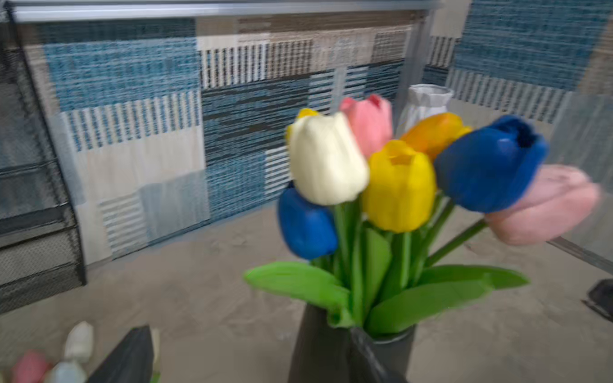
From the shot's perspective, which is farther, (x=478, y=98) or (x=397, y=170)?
(x=478, y=98)

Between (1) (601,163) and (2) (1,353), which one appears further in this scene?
(1) (601,163)

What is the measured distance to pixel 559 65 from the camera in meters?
0.64

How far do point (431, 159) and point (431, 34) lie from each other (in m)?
0.73

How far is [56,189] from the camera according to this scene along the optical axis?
0.39 m

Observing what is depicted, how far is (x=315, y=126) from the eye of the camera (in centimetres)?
14.8

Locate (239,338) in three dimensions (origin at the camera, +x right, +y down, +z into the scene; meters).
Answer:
(-0.095, 0.188, 0.418)

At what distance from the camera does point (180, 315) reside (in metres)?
0.43

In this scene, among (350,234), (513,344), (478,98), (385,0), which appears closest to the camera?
(350,234)

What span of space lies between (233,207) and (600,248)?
69.2 cm

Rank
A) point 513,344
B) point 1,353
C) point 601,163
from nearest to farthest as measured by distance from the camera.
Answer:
point 1,353
point 513,344
point 601,163

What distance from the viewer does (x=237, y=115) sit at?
22.23 inches

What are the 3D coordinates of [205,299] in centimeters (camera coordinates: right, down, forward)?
(-15.9, 15.6, 45.5)

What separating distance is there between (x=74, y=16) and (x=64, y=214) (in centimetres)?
26.9

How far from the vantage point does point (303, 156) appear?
15.2cm

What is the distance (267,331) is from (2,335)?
1.203 feet

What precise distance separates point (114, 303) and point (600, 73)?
34.12 inches

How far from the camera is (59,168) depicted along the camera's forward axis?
35.9 cm

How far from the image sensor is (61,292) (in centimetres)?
41.9

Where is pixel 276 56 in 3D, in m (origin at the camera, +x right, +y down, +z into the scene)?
(-0.060, -0.242, 0.562)

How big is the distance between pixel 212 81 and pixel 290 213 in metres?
0.41

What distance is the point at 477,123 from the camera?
0.77 m

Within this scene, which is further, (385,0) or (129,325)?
(385,0)
